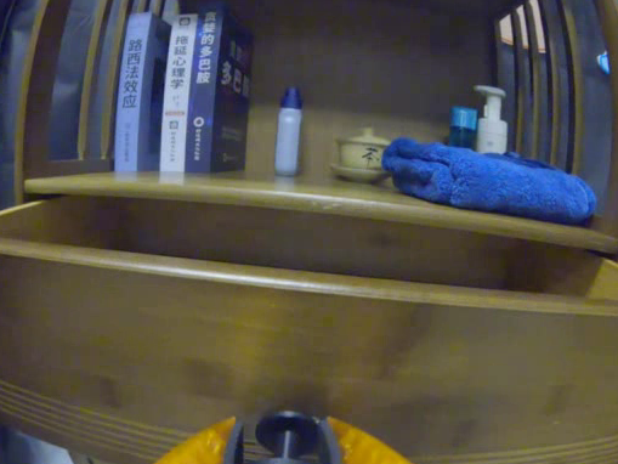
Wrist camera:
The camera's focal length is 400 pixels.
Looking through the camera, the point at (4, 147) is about 51.0 cm away.
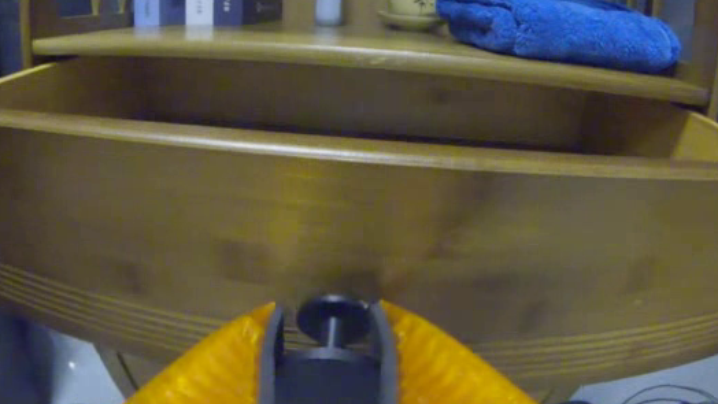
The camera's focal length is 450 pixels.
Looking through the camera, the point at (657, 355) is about 18.0 cm away.
